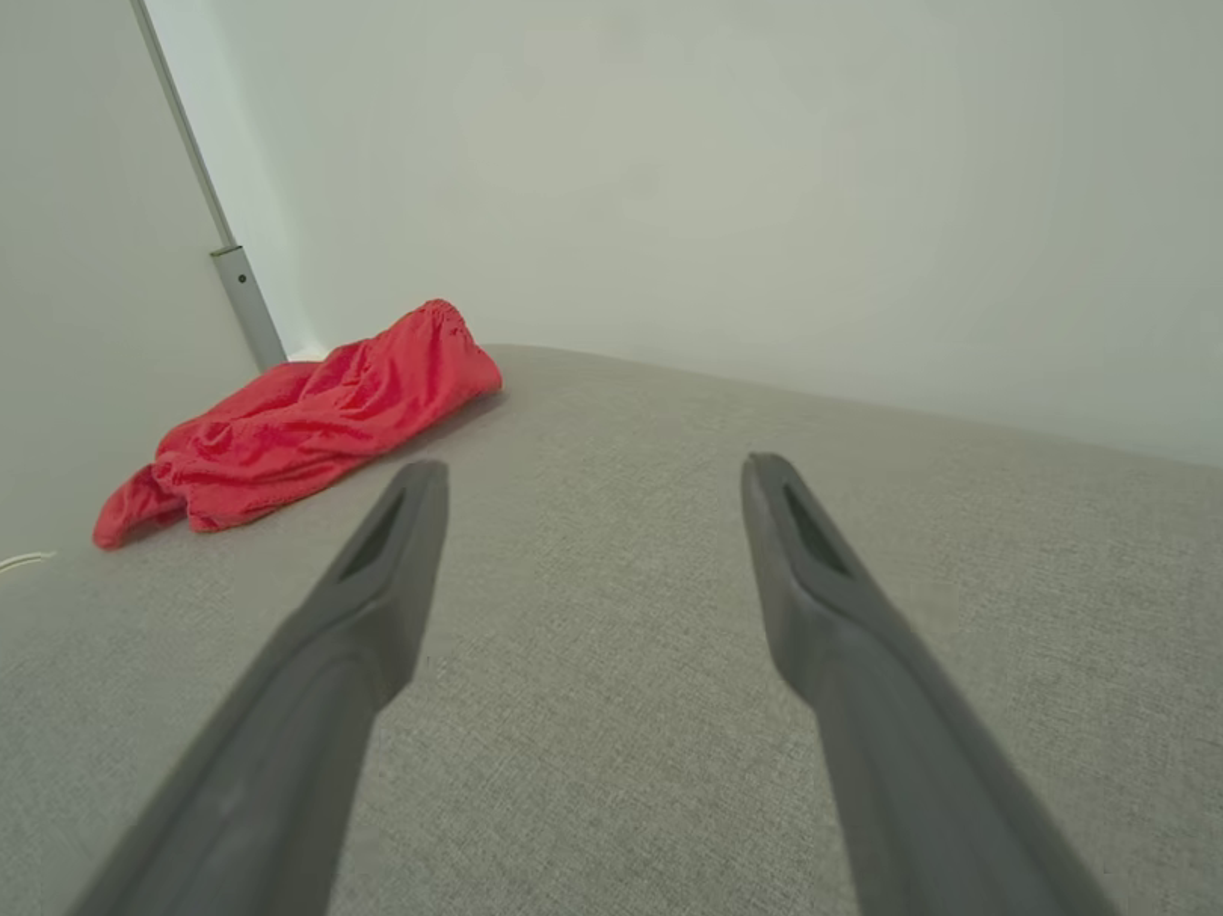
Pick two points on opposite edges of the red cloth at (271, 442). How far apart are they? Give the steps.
Physical size ≈ 26.0 cm
Endpoints: (95, 542), (467, 332)
Apparent size = √((467 − 95)² + (542 − 332)²) = 427 px
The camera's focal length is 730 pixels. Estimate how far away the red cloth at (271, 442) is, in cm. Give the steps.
Depth = focal length × physical size ÷ apparent size = 730 × 26.0 ÷ 427 = 44.4 cm
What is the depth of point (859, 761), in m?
0.070
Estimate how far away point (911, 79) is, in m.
0.496
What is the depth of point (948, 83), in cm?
48.2
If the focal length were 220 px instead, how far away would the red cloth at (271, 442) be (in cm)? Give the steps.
Depth = focal length × physical size ÷ apparent size = 220 × 26.0 ÷ 427 = 13.4 cm
